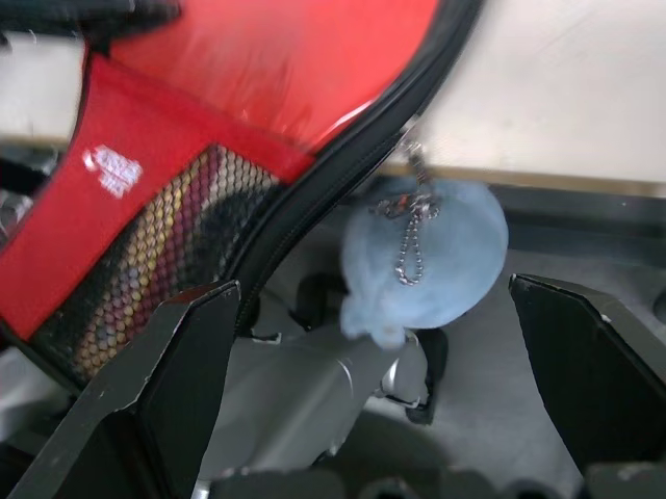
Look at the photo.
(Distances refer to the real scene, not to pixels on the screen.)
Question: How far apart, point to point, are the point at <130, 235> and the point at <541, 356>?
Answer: They're about 14.9 cm apart.

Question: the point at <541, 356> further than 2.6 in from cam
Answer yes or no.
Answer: Yes

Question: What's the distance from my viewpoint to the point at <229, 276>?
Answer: About 14.8 cm.

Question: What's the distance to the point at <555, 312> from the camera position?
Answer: Estimated at 8.4 cm.

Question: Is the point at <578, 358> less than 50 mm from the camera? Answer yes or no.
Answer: No

